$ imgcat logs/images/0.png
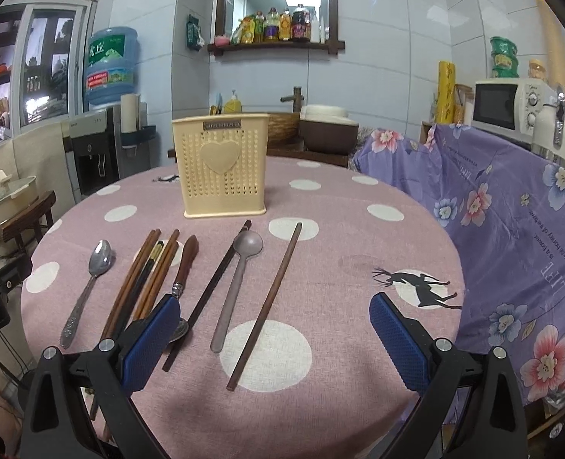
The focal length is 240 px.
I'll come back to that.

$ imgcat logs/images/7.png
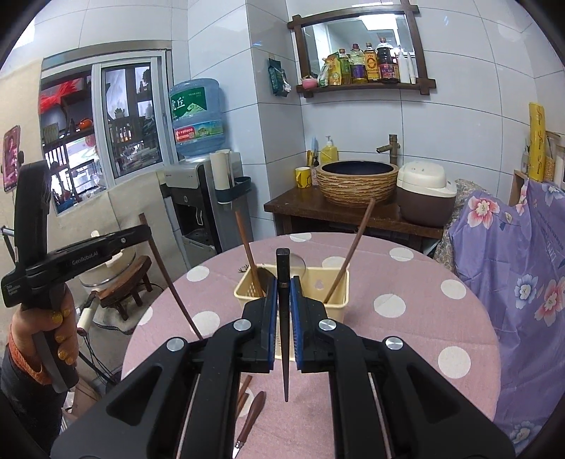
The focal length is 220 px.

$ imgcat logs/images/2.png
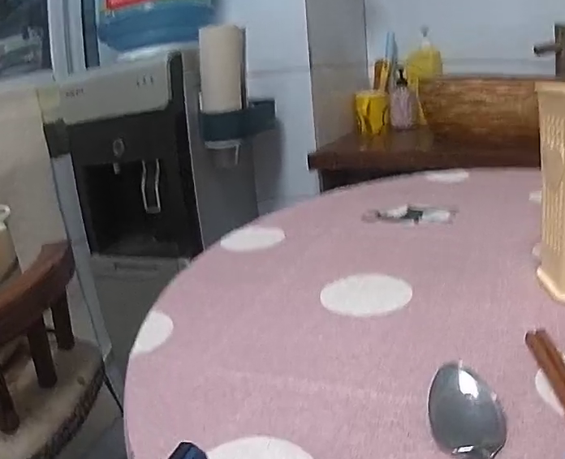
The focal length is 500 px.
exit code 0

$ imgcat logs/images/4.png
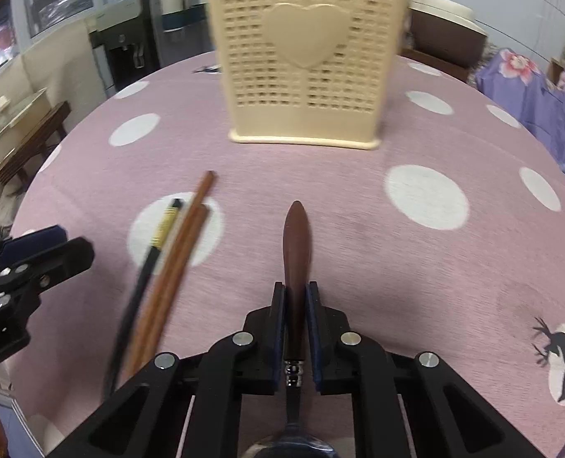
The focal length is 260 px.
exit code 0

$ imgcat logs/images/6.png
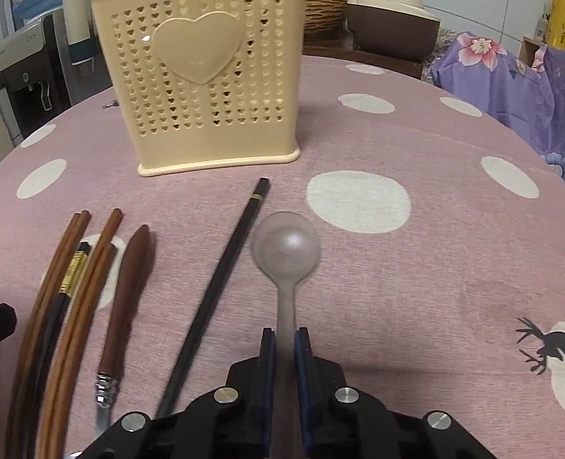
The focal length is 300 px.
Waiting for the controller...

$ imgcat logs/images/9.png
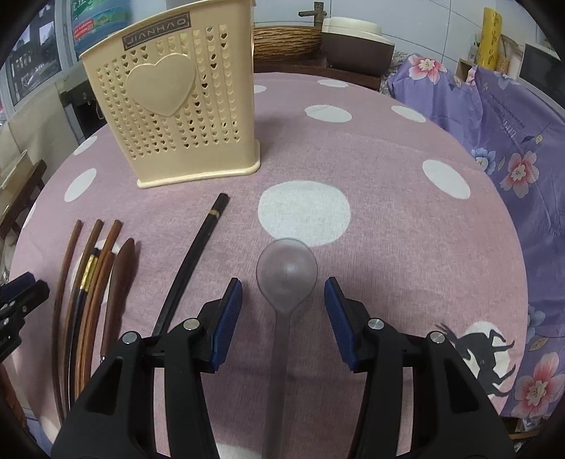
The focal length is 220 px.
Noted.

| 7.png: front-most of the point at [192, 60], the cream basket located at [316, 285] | cream basket located at [316, 285] |
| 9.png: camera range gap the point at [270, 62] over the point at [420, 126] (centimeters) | 29 |
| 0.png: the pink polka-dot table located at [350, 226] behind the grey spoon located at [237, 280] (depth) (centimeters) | 11 |
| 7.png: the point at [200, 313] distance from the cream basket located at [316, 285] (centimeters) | 28 |
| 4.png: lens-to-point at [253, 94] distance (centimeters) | 18 |
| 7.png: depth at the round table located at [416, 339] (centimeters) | 29 |
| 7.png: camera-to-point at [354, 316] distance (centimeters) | 38 |
